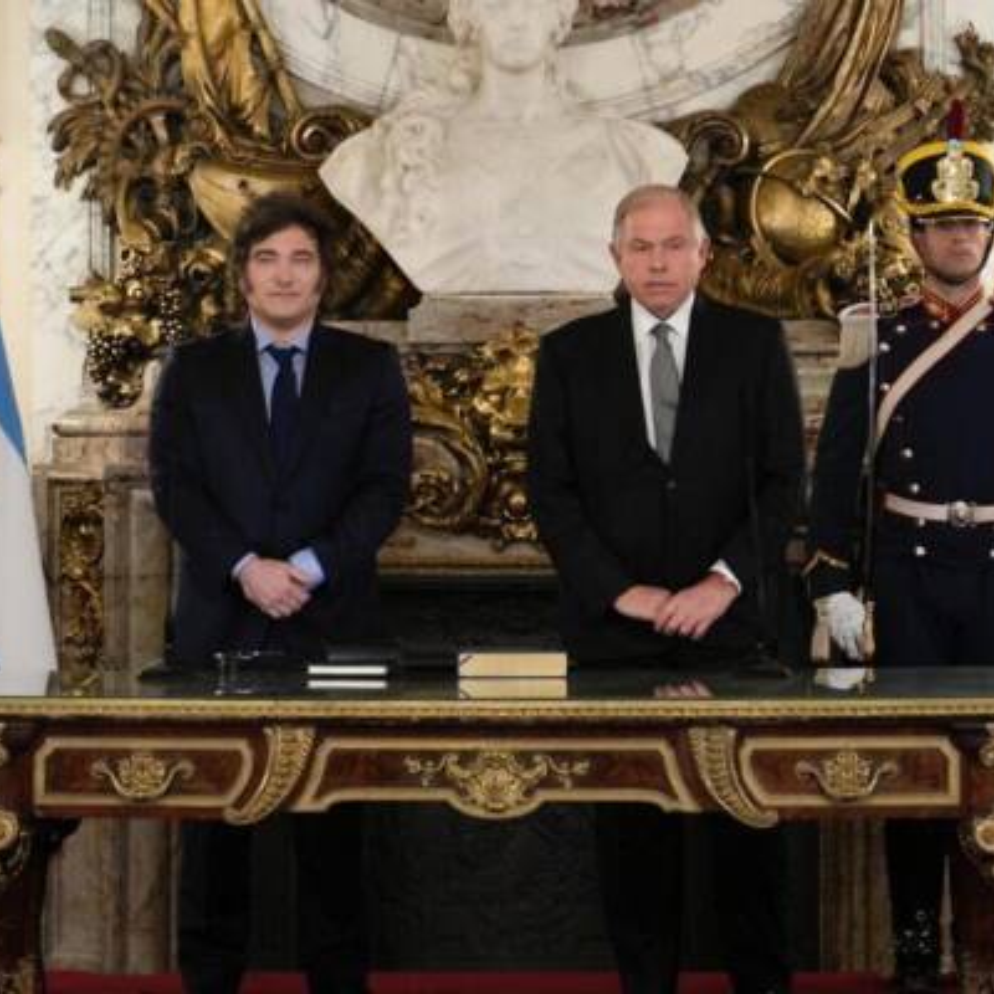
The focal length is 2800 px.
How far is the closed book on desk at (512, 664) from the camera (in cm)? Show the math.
Endpoints: (456, 664), (568, 664)
True size ~ 17.5 cm
Size in pixels = 568 - 456 = 112 px
Distance from the camera = focal length * true size / size in pixels = 2800 * 17.5 / 112 = 437.5 cm
